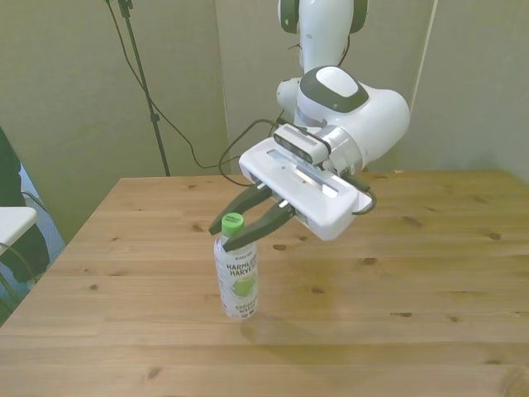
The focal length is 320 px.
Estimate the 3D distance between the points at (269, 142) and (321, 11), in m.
0.283
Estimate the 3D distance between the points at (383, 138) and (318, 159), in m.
0.104
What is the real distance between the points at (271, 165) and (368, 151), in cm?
14.0
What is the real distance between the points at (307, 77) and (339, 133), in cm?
11.0
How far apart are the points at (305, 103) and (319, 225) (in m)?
0.207
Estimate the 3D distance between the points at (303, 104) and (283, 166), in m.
0.108
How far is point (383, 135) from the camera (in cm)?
46.3
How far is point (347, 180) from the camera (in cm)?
43.9
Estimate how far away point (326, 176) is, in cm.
43.4
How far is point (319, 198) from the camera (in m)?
0.411
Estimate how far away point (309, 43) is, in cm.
62.8
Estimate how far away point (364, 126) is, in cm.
45.8
